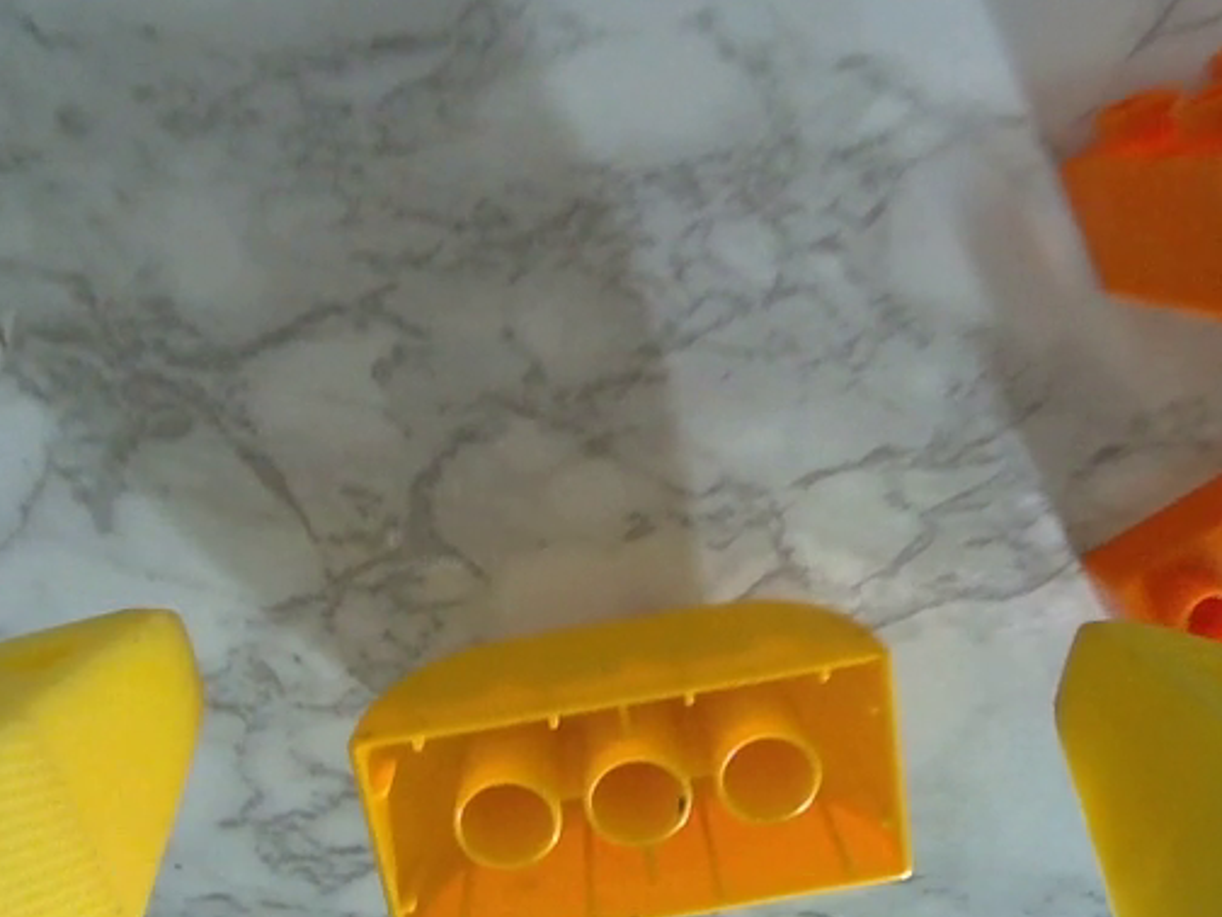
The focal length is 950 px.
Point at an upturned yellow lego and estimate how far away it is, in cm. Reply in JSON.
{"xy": [634, 784], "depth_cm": 11.6}
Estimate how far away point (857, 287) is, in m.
0.124
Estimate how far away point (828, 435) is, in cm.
12.8
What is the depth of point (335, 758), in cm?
13.4
